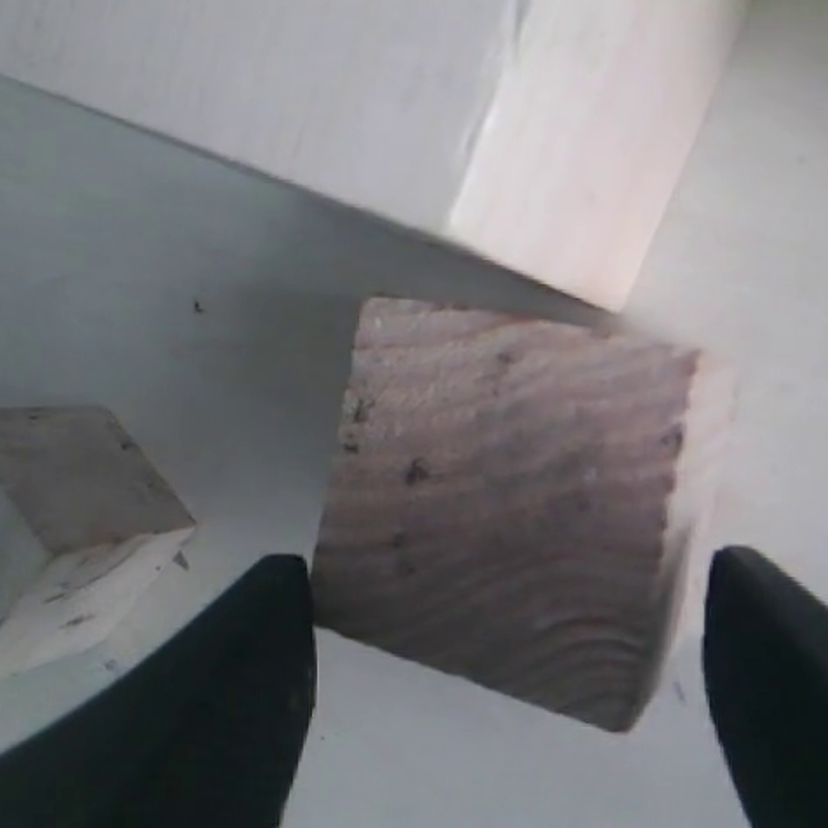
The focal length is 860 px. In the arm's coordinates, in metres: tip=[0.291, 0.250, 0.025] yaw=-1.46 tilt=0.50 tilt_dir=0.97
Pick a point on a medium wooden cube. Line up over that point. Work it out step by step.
Medium wooden cube: at (511, 516)
Going straight down, the gripper lands at: (509, 616)
Gap right in the image ≈ 0.003 m
Gap up in the image ≈ 0.016 m
Image right, in the arm's axes = (cos(yaw), sin(yaw)) = (cos(-1.46), sin(-1.46)) = (0.111, -0.994)
Image up, in the arm's axes = (-sin(yaw), cos(yaw)) = (0.994, 0.111)
Move = gap right · image right + gap up · image up = 0.003 · (0.111, -0.994) + 0.016 · (0.994, 0.111) = (0.016, -0.001) m
New position = tip + move = (0.291, 0.250) + (0.016, -0.001) = (0.307, 0.249) m
Distance to move = √(0.016² + (-0.001)²) = 0.016 m
Lined up before the move (within 0.02 m)? 0.016 < 0.02, so yes
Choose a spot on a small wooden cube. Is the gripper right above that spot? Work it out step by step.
Small wooden cube: at (58, 523)
Going straight down, the gripper lands at: (509, 616)
Gap right in the image ≈ -0.095 m
Gap up in the image ≈ 0.003 m
Image right, in the arm's axes = (cos(yaw), sin(yaw)) = (cos(-1.46), sin(-1.46)) = (0.111, -0.994)
Image up, in the arm's axes = (-sin(yaw), cos(yaw)) = (0.994, 0.111)
Move = gap right · image right + gap up · image up = -0.095 · (0.111, -0.994) + 0.003 · (0.994, 0.111) = (-0.008, 0.095) m
New position = tip + move = (0.291, 0.250) + (-0.008, 0.095) = (0.283, 0.345) m
Distance to move = √((-0.008)² + 0.095²) = 0.095 m
Lined up (within 0.02 m)? 0.095 ≥ 0.02, so no
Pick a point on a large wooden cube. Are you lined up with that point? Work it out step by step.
Large wooden cube: at (382, 114)
Going straight down, the gripper lands at: (509, 616)
Gap right in the image ≈ -0.002 m
Gap up in the image ≈ 0.062 m
Image right, in the arm's axes = (cos(yaw), sin(yaw)) = (cos(-1.46), sin(-1.46)) = (0.111, -0.994)
Image up, in the arm's axes = (-sin(yaw), cos(yaw)) = (0.994, 0.111)
Move = gap right · image right + gap up · image up = -0.002 · (0.111, -0.994) + 0.062 · (0.994, 0.111) = (0.061, 0.009) m
New position = tip + move = (0.291, 0.250) + (0.061, 0.009) = (0.352, 0.259) m
Distance to move = √(0.061² + 0.009²) = 0.062 m
Lined up (within 0.02 m)? 0.062 ≥ 0.02, so no
